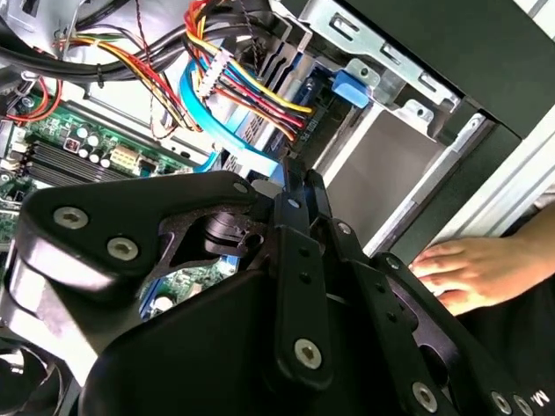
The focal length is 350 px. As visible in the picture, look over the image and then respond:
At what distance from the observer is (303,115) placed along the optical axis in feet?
0.525

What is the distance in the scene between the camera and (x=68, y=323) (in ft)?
0.213

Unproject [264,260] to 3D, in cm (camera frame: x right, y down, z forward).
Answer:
(-0.4, 1.5, 9.8)

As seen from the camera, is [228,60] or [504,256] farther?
[504,256]

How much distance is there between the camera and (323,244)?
0.125 m

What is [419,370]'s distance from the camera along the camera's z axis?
0.240ft

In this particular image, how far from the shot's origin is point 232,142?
14.9 cm

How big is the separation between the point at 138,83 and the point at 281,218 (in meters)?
0.235

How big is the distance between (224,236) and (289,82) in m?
0.095

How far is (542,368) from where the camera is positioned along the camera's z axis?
49.7 cm

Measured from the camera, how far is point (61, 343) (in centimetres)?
6.9

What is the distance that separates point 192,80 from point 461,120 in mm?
124

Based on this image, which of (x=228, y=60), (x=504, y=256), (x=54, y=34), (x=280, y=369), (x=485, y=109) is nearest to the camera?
(x=280, y=369)

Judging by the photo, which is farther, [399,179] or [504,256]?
[504,256]

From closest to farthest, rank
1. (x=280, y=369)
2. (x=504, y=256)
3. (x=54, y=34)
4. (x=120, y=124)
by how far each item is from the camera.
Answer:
(x=280, y=369), (x=54, y=34), (x=120, y=124), (x=504, y=256)

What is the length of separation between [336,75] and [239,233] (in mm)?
89

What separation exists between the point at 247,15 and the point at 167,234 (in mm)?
178

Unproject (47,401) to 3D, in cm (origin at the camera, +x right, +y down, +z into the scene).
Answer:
(-20.4, 17.2, 30.4)

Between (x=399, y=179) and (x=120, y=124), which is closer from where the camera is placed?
(x=399, y=179)

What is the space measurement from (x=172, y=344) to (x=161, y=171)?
0.878 ft

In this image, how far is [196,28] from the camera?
5.82 inches

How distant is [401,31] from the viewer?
134 mm

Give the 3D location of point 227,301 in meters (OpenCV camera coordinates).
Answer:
(-0.011, 0.021, 0.078)
